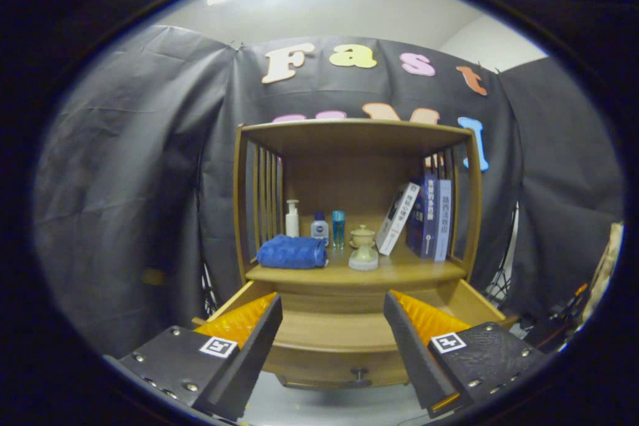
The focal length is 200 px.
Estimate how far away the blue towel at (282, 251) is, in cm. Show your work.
True span ~ 16.9 cm
Edge pixels: (259, 250), (326, 253)
Span in pixels = sqrt((326 - 259)**2 + (253 - 250)**2) = 67 px
Depth = focal length * true span / span in pixels = 200 * 16.9 / 67 = 50.4 cm
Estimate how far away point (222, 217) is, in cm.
73.9
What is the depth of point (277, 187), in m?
0.678
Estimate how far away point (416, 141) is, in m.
0.482
